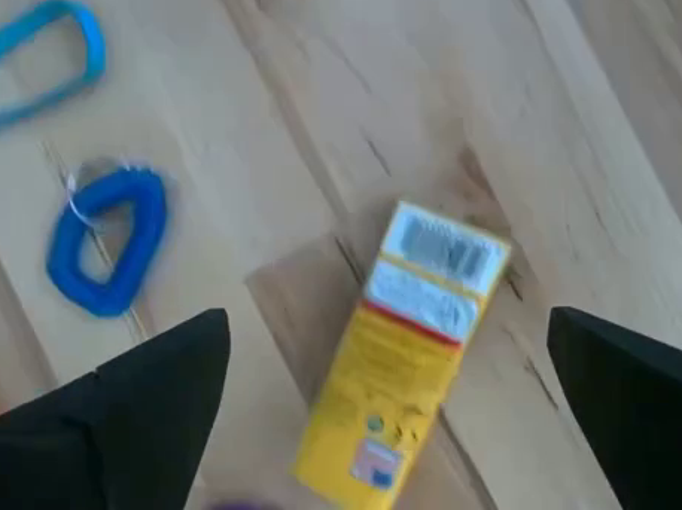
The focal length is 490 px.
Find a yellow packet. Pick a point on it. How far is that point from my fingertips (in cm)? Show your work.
Where the fingertips would meet: at (401, 325), depth ≈ 10.9 cm
Yellow packet: at (411, 353), depth ≈ 14.4 cm
Ahead = object depth - fingertip depth = 14.4 - 10.9 = 3.5 cm
Right of the fingertips ≈ 0.7 cm
Down from the fingertips ≈ 1.4 cm
Total distance = √(ahead² + right² + down²) = √(3.5² + 0.7² + 1.4²) = 3.8 cm
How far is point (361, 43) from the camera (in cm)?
15.6
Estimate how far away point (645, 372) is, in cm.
7.7
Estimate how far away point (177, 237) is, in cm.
17.3
